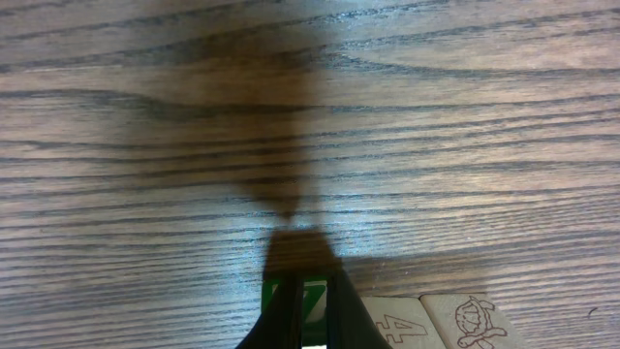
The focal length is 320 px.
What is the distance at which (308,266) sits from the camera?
0.12 metres

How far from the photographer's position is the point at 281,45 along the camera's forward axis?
0.09 m

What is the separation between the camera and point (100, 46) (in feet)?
0.27

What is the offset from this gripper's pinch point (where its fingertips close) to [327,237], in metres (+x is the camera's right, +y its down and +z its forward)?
(0.007, -0.011, 0.018)

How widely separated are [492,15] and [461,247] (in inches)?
3.17

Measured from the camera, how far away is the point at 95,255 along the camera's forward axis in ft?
0.35

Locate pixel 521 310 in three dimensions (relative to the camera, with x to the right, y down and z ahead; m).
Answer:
(0.094, 0.060, 0.138)

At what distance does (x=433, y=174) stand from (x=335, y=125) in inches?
1.52

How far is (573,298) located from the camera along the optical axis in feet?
0.45

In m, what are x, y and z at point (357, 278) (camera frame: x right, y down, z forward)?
(0.018, 0.040, 0.122)

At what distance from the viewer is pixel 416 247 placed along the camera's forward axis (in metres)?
0.12

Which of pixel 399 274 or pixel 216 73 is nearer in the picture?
pixel 216 73

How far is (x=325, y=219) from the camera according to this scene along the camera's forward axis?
0.360ft

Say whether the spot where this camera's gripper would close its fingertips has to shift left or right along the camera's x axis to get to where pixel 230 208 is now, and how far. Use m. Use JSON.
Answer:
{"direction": "left", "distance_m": 0.026}

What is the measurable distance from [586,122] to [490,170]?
35mm

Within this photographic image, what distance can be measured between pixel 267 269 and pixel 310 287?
1.7cm

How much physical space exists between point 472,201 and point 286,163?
6.8 centimetres

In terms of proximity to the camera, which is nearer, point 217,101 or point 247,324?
point 217,101

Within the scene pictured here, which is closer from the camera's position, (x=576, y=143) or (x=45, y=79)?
(x=45, y=79)

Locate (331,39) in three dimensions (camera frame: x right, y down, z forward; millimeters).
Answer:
(6, -38, 87)

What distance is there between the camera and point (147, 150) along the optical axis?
0.310 feet

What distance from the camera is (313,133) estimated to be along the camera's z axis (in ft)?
0.32

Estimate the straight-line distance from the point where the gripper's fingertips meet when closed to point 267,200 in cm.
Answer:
3.0

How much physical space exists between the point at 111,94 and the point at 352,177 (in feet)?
0.25

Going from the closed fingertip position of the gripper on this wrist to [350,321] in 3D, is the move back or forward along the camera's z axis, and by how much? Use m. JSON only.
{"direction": "back", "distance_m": 0.031}
